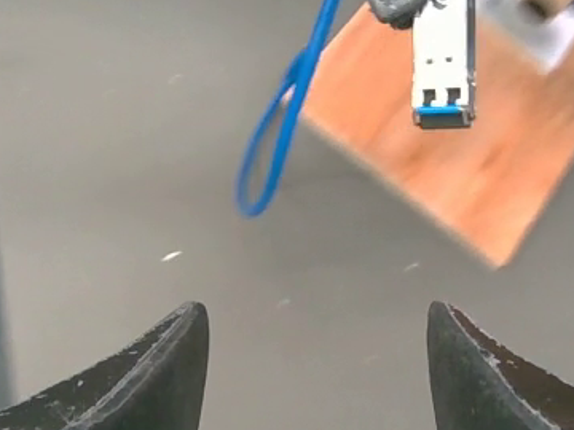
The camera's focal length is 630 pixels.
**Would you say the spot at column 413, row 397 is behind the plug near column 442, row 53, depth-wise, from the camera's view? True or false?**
true

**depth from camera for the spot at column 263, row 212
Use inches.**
It's 18.8 inches away.

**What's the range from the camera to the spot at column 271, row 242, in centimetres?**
Estimated at 48.0 centimetres.

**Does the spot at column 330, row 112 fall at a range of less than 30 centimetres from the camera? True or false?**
false

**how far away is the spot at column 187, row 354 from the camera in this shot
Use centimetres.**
It's 12.2 centimetres away.

